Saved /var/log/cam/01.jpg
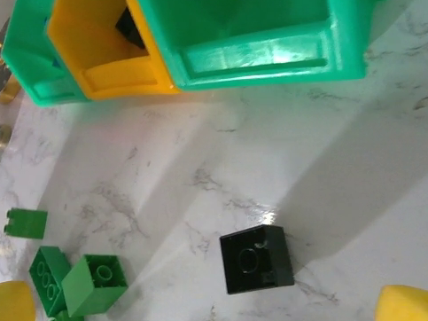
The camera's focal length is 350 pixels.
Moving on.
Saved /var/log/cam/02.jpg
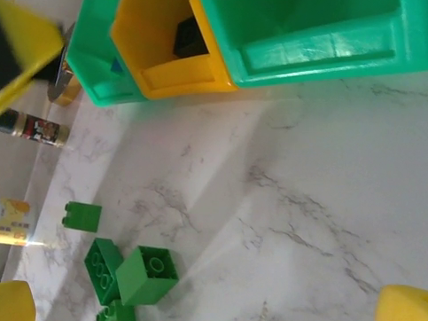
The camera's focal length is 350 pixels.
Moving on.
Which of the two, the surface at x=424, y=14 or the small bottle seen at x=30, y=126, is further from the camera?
small bottle seen at x=30, y=126
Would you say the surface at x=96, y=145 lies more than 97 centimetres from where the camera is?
no
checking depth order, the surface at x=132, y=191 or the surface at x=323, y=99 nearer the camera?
surface at x=323, y=99
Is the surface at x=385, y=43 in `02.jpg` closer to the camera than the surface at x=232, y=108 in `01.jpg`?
yes
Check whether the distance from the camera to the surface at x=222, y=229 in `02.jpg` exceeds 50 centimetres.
no
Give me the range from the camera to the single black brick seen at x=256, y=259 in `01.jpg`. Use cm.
18
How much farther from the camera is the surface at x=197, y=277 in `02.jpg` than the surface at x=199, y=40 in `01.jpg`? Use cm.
3
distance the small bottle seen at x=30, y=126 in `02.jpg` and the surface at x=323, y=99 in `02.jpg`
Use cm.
45
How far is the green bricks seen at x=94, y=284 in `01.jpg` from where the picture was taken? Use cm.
26
